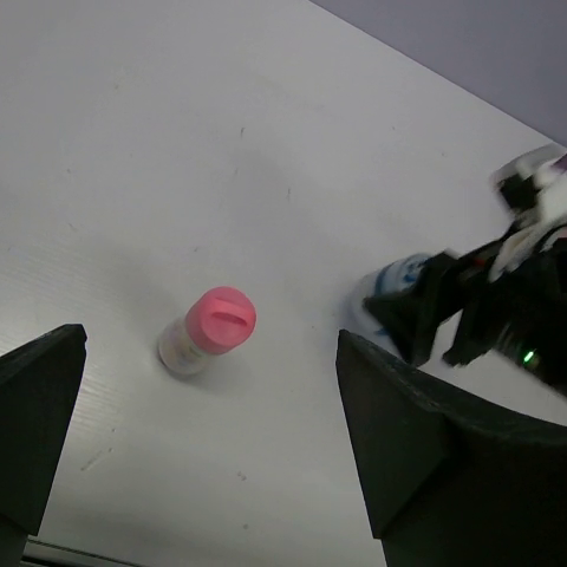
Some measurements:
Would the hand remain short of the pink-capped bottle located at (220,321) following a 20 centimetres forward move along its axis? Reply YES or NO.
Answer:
NO.
